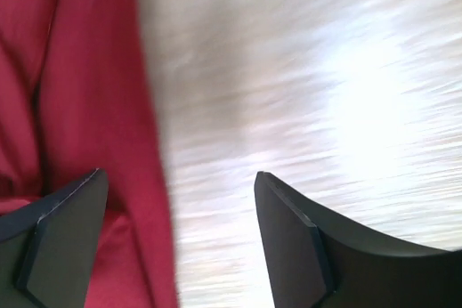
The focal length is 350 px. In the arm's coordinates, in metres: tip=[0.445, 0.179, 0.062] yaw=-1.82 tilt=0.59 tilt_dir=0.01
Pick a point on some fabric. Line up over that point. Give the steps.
Fabric: pixel (24, 97)
Where the gripper would land: (193, 145)
Gap right in the image ≈ -0.093 m
Gap up in the image ≈ 0.026 m
Image right, in the arm's axes = (cos(yaw), sin(yaw)) = (cos(-1.82), sin(-1.82)) = (-0.247, -0.969)
Image up, in the arm's axes = (-sin(yaw), cos(yaw)) = (0.969, -0.247)
Move = gap right × image right + gap up × image up = -0.093 × (-0.247, -0.969) + 0.026 × (0.969, -0.247) = (0.048, 0.084) m
New position = tip + move = (0.445, 0.179) + (0.048, 0.084) = (0.493, 0.263) m
Distance to move = √(0.048² + 0.084²) = 0.097 m
Lined up already (within 0.02 m)? 0.097 ≥ 0.02, so no
